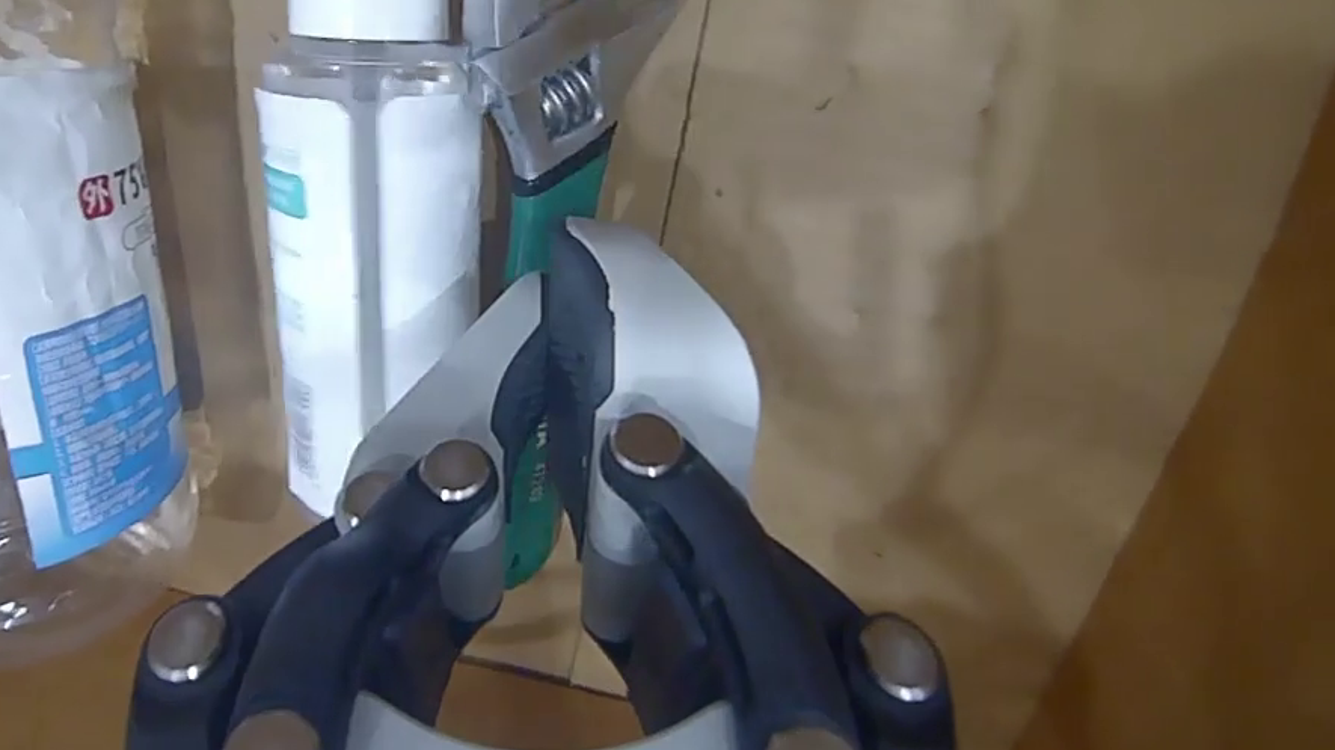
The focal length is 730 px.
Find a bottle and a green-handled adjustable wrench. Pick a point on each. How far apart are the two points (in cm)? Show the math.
Bottle: at (368, 130), depth ≈ 11.1 cm
Green-handled adjustable wrench: at (549, 64), depth ≈ 11.1 cm
Offset in the image plane ≈ 3.0 cm
Depth offset = 11.1 − 11.1 = 0.0 cm
Total distance = √(offset in the image plane² + depth offset²) = √(3.0² + 0.0²) = 3.0 cm
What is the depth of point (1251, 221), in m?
0.122
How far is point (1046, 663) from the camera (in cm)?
16.4
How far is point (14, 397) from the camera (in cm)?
12.7
